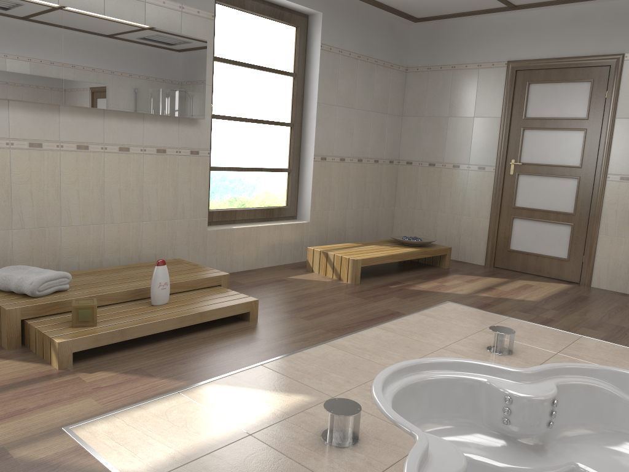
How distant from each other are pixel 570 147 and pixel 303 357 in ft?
12.2

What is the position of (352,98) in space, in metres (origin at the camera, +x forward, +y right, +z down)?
(5.71, 0.40, -1.45)

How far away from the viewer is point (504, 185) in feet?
18.6

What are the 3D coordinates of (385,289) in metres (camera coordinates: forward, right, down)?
(4.58, 0.60, 0.45)

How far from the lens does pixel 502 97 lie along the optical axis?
5.62m

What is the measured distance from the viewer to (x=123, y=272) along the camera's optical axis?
3684mm

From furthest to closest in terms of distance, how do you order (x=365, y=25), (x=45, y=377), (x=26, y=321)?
(x=365, y=25)
(x=26, y=321)
(x=45, y=377)

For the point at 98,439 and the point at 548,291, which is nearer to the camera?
the point at 98,439

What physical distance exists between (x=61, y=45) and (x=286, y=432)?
276 centimetres

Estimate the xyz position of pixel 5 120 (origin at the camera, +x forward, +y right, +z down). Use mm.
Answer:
(3310, -1879, -704)

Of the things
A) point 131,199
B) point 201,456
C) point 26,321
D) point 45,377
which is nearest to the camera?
point 201,456

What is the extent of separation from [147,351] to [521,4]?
4601mm

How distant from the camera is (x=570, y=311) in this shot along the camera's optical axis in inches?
167

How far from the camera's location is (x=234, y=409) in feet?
7.64

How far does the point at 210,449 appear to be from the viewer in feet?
6.60

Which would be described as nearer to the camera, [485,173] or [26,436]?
[26,436]

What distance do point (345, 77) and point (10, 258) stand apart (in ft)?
11.7

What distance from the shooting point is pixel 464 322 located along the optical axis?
377 centimetres

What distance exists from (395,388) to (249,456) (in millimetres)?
1012

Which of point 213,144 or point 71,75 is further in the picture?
point 213,144

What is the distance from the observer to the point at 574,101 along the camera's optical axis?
17.0ft

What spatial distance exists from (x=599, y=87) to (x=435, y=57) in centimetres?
179

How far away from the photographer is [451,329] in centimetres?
360
